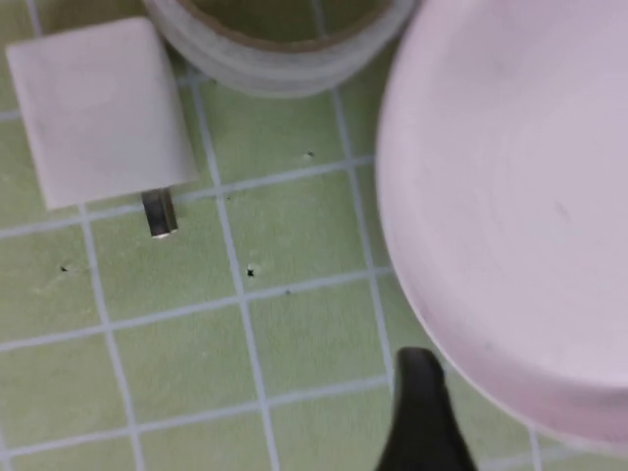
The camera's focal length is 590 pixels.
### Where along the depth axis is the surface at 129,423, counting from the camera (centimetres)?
around 21.6 cm

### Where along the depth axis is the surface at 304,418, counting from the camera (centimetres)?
around 21.7 cm

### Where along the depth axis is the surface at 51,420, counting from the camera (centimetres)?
around 21.5 cm

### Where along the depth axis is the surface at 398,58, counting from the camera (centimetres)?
around 21.0 cm

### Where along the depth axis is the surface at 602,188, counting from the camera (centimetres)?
around 21.4 cm

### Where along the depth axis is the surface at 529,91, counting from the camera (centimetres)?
around 21.1 cm

